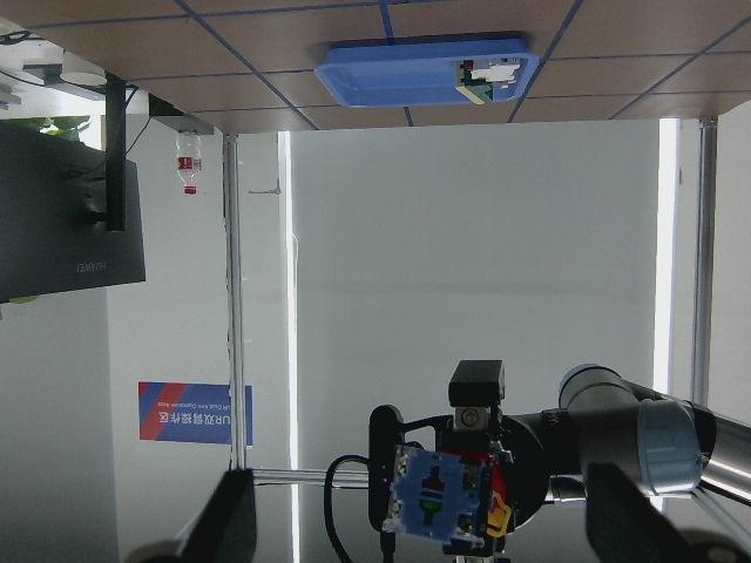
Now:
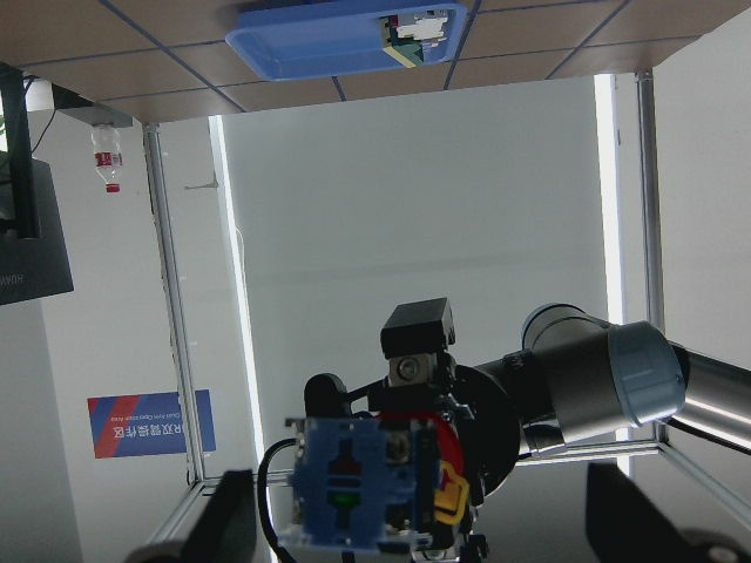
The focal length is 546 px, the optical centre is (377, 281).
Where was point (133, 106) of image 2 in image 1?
[216, 117]
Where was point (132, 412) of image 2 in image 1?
[178, 399]
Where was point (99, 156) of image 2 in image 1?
[181, 160]
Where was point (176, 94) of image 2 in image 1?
[259, 111]
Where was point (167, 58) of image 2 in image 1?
[258, 81]
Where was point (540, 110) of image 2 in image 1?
[601, 144]
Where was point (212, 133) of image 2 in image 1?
[280, 142]
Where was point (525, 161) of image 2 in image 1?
[581, 193]
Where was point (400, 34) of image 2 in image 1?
[474, 76]
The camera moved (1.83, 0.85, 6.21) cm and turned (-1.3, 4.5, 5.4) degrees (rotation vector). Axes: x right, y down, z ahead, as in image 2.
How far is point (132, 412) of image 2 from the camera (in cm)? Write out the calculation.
In image 1: (178, 399)
Lens distortion: small
Corrected for the turn = (178, 399) rotated by (1.3, -4.5, -5.4) degrees = (141, 410)
Shift in x = 141 - 132 = 9 px, too small to triangulate
Depth by eye: about 256.5 cm
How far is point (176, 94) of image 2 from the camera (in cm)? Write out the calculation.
In image 1: (259, 111)
Lens distortion: small
Corrected for the turn = (259, 111) rotated by (1.3, -4.5, -5.4) degrees = (196, 108)
Shift in x = 196 - 176 = 20 px
Pixels from centre = 196 - 377 = -181 px
Depth = (focal length * move right - pixels from centre * move ahead) / shift = (546 * 1.83 - (-181) * 6.21) / 20 = (999.18 - (-1124.01)) / 20 = 2123.19 / 20 = 106.2 cm
